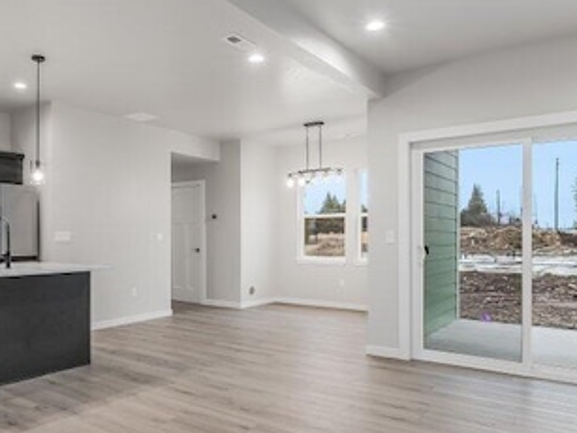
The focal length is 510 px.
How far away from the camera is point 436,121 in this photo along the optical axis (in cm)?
516

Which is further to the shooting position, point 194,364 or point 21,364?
point 194,364

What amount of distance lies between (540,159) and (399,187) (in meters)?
1.19

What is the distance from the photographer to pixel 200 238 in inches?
356

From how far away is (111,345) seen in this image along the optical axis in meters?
5.33

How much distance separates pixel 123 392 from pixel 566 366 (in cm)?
379

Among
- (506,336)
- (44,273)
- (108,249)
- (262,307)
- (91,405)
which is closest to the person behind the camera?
(91,405)

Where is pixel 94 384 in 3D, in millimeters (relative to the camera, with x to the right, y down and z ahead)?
(-1598, 1385, 3903)

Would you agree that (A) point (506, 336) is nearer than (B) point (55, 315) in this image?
No

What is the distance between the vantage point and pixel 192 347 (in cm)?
541

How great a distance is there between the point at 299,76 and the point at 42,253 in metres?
3.64

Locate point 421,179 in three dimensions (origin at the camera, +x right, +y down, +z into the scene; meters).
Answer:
(1.26, -0.34, 5.32)

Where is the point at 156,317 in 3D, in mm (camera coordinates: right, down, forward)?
(-1973, 1496, 7220)

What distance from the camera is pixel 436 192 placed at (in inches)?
212

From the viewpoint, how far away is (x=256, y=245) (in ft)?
29.5

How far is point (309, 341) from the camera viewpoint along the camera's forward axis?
235 inches

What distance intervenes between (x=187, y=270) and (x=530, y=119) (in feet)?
20.3

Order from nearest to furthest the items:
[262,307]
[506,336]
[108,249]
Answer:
[506,336], [108,249], [262,307]

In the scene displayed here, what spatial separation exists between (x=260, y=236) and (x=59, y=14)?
592cm

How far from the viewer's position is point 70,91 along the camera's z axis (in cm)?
549

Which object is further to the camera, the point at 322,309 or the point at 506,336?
the point at 322,309

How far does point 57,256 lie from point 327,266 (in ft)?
15.4

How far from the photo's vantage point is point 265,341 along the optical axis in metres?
5.86
